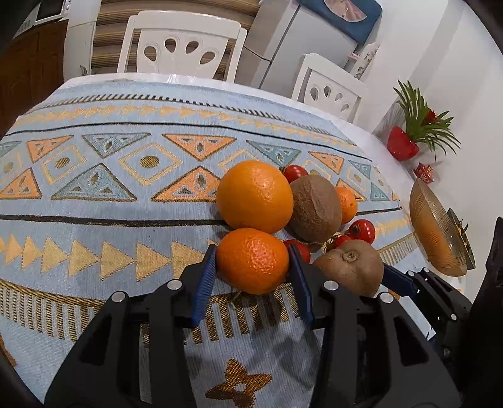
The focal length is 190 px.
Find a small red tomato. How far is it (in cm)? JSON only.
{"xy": [362, 230], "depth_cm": 18.0}
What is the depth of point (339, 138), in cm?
37.2
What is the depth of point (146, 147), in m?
0.170
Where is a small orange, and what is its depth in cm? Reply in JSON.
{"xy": [252, 258], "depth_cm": 10.1}
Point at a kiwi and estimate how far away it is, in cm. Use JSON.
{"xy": [317, 217], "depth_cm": 15.0}
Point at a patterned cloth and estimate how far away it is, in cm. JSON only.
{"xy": [112, 170], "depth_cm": 14.1}
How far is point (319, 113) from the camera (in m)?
0.512
